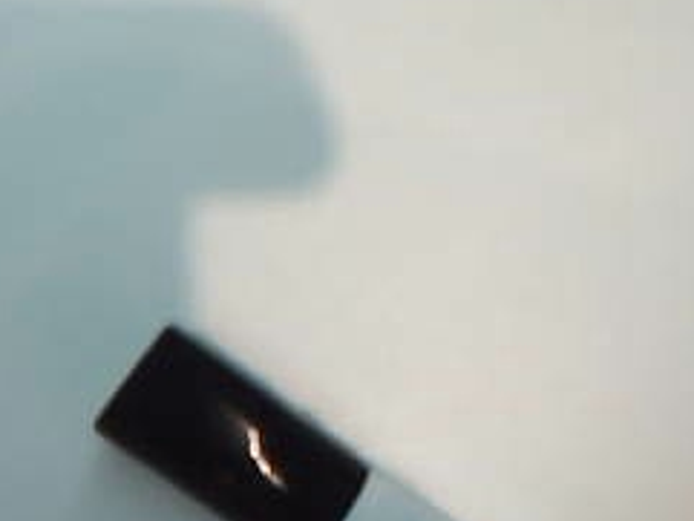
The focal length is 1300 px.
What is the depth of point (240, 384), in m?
0.16
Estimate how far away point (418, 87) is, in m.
0.17
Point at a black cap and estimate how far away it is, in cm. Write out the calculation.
Position in the image: (182, 413)
Edge pixels: (130, 375), (341, 520)
Apparent size = sqrt((341 - 130)**2 + (520 - 375)**2) = 256 px
Actual size ~ 3.1 cm
Distance from the camera = focal length * actual size / apparent size = 1300 * 3.1 / 256 = 15.7 cm
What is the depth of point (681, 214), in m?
0.18
